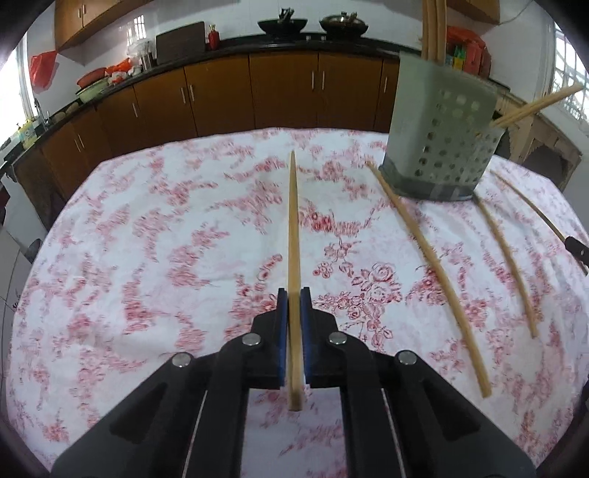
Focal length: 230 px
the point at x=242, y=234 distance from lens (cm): 18.6
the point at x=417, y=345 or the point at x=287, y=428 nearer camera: point at x=287, y=428
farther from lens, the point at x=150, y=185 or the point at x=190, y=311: point at x=150, y=185
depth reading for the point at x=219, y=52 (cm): 86.6
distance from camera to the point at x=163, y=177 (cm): 25.0
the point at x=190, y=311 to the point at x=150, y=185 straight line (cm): 19.1
